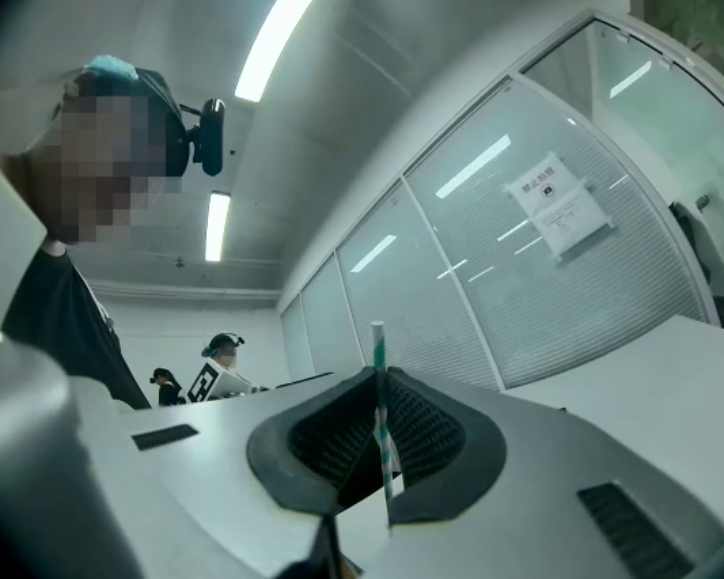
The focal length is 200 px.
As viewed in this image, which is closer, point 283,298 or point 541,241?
point 541,241

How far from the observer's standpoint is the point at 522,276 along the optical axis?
0.862 m

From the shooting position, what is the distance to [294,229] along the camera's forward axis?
10.617 ft

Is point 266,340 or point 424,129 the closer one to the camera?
point 424,129

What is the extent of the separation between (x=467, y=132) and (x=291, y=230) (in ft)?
9.728

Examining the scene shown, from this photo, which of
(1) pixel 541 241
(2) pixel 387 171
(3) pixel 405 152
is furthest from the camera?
(2) pixel 387 171

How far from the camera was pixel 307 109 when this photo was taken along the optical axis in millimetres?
1741

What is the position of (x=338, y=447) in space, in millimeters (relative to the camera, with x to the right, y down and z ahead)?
(-11, 71, 82)

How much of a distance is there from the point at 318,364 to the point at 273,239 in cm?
223.8

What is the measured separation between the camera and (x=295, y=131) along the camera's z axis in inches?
75.96

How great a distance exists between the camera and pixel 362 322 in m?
1.831

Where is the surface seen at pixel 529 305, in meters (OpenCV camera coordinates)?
(0.822, 0.097, 0.839)

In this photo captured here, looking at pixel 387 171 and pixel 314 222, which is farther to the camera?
pixel 314 222

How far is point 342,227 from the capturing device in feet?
6.791

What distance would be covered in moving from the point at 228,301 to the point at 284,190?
2.193 metres

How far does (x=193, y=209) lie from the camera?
252.1 cm

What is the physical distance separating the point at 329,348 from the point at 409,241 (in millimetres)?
1490

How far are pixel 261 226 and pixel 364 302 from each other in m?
2.381

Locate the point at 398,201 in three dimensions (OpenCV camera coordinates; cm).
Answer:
(28.5, -69.0, 151.0)

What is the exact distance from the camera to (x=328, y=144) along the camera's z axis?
7.090ft

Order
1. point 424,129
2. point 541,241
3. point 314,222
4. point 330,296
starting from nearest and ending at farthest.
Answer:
point 541,241, point 424,129, point 330,296, point 314,222

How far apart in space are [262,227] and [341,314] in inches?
84.96

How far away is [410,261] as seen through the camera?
4.652ft
